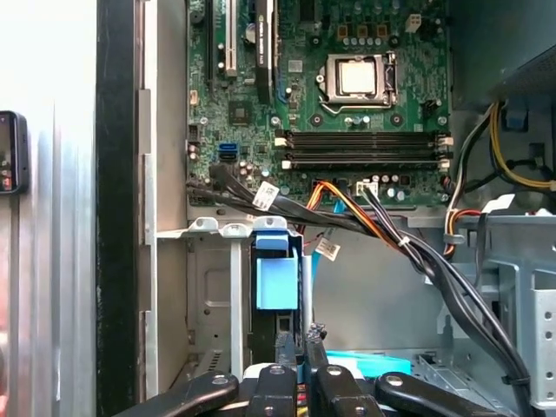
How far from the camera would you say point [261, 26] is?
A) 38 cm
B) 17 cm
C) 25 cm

C)

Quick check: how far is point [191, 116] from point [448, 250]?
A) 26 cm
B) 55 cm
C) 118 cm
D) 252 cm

A)

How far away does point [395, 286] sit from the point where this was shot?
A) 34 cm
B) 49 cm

A)

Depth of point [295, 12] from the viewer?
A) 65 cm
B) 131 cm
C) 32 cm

C)

